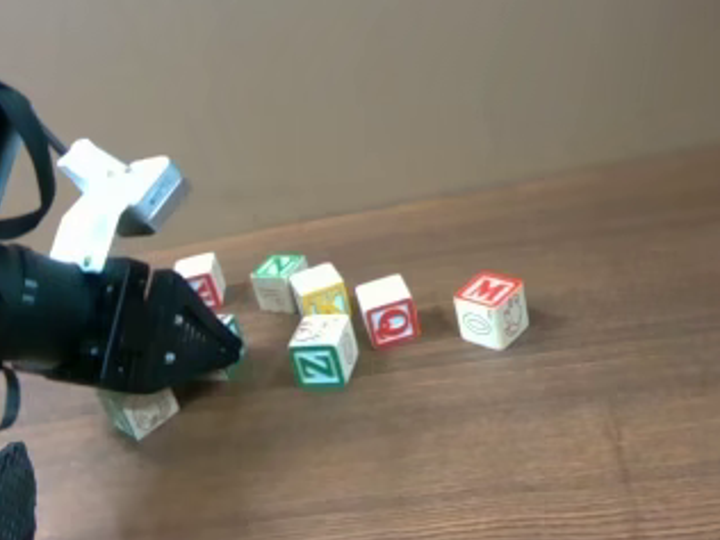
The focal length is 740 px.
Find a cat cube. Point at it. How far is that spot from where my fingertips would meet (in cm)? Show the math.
Where the fingertips would meet: pixel (389, 493), depth ≈ 9.5 cm
Cat cube: pixel (493, 315), depth ≈ 41.9 cm
Ahead = object depth − fingertip depth = 41.9 − 9.5 = 32.4 cm
Right of the fingertips ≈ 5.8 cm
Down from the fingertips ≈ 1.8 cm
Distance = √(ahead² + right² + down²) = √(32.4² + 5.8² + 1.8²) = 33.0 cm
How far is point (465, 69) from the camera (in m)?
0.593
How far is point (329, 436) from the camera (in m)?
0.392
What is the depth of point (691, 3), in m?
0.568
